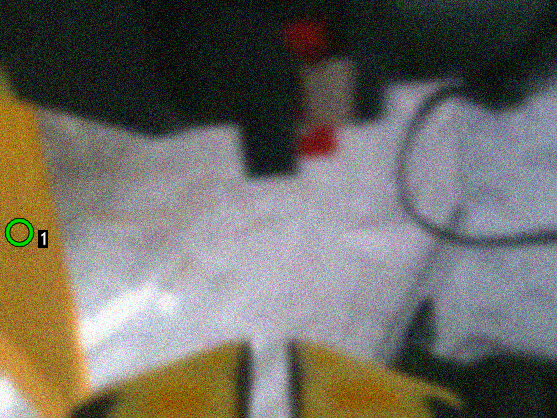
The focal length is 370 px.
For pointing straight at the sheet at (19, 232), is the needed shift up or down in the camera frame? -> Camera frame says up.
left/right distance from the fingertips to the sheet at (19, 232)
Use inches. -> Roughly 3 inches to the left.
